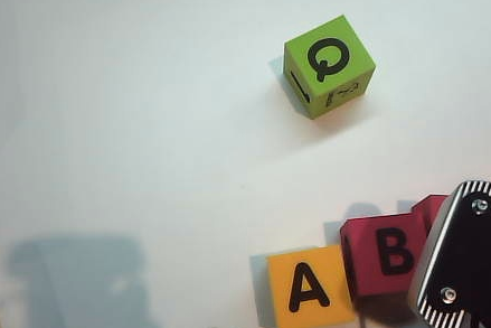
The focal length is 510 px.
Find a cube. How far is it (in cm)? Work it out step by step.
Pixel: (383, 246)
Opposite edges: (381, 216), (389, 293)
Size in pixels = sqrt((389 - 381)**2 + (293 - 216)**2) = 77 px
Physical size ~ 5.0 cm
Distance from the camera = focal length * physical size / size in pixels = 510 * 5.0 / 77 = 33.1 cm
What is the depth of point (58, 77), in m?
0.432
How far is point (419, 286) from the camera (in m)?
0.240
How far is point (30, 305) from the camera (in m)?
0.379
